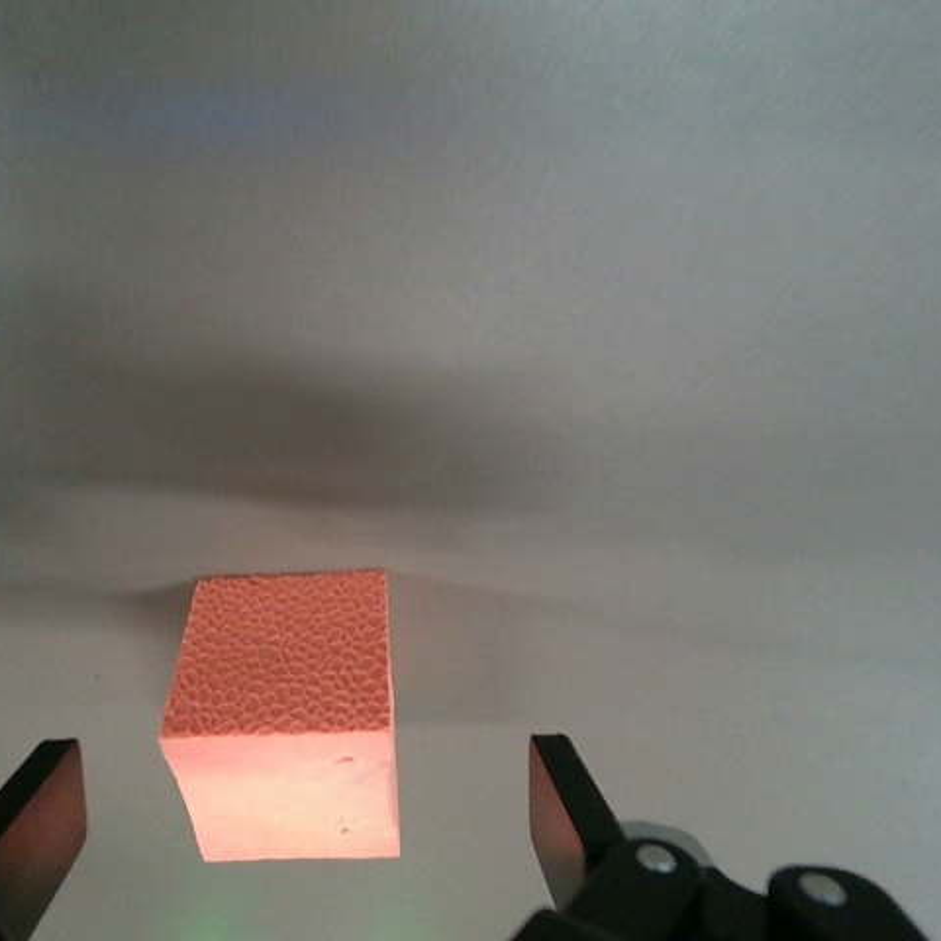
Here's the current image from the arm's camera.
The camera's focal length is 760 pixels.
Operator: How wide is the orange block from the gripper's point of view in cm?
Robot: 6.3cm
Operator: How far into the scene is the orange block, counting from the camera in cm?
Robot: 20.3cm
